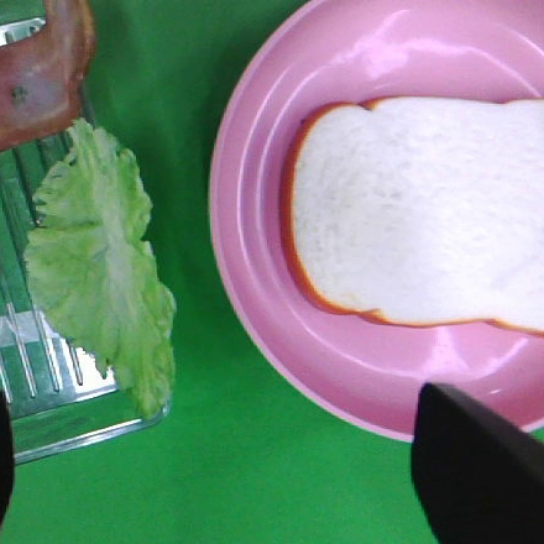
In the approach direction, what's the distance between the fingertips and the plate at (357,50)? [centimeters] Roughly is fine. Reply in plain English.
Moving straight along its axis, the tool tip reaches the level of the plate at (357,50) after 19 centimeters.
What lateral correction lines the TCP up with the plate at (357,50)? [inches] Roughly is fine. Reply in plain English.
The arm's lateral step to align the jaws with the plate at (357,50) is 3 inches right.
